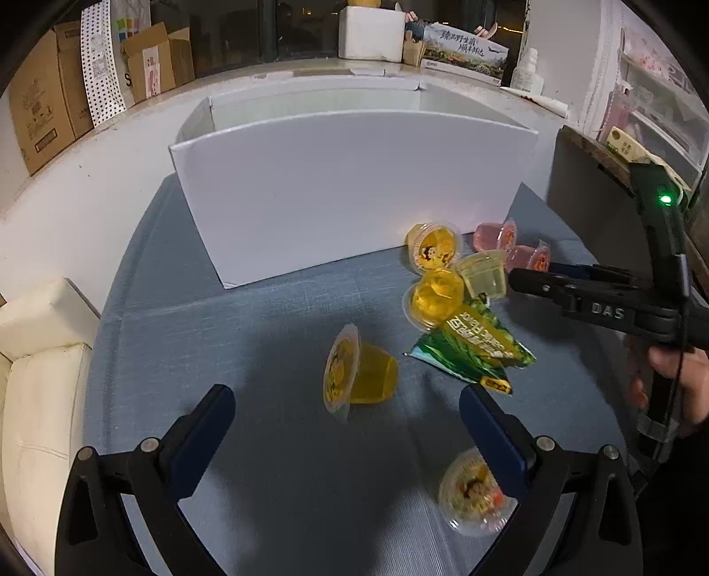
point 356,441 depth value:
14 cm
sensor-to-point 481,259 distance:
17 cm
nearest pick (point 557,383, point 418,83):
point 557,383
